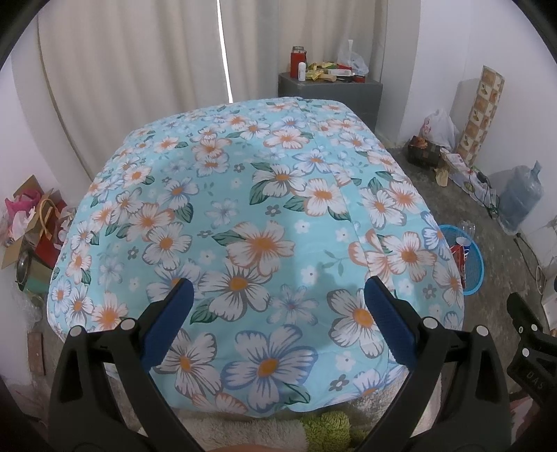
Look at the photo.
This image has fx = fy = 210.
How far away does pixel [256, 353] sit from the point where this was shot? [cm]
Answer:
~14 cm.
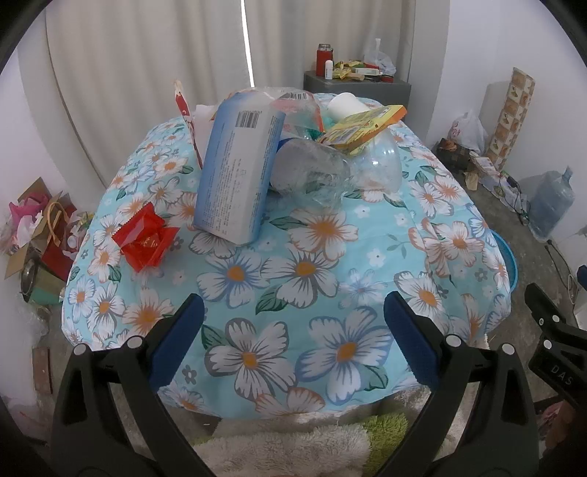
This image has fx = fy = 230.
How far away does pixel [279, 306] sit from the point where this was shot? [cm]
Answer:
~18 cm.
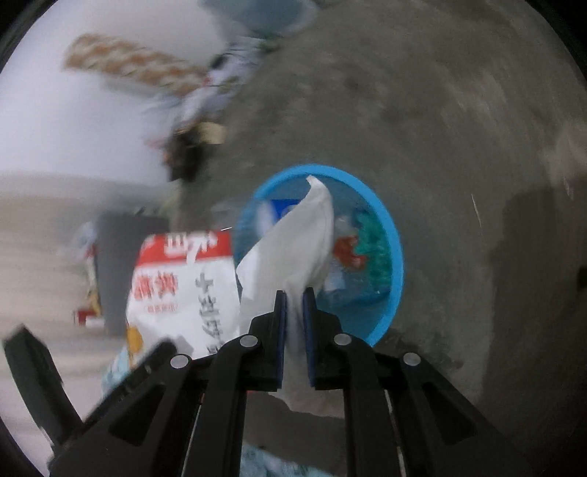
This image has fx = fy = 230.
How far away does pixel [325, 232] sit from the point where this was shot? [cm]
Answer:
~15 cm.
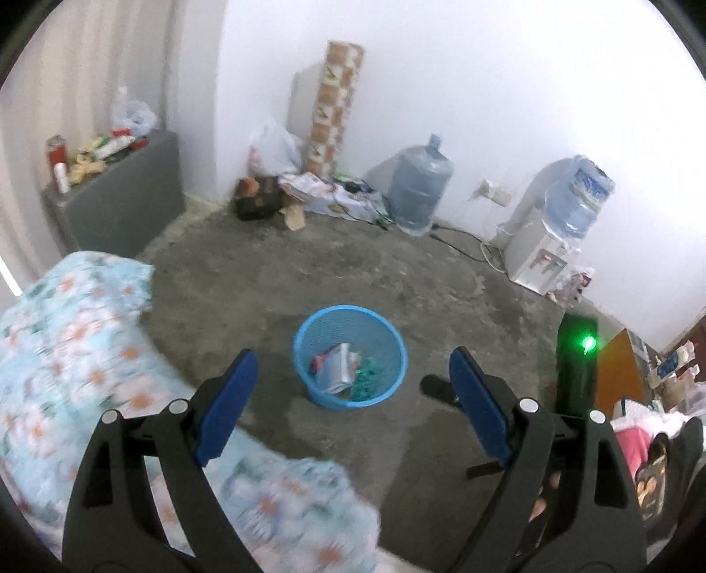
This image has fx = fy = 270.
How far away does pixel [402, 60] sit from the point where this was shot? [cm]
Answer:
~92 cm.
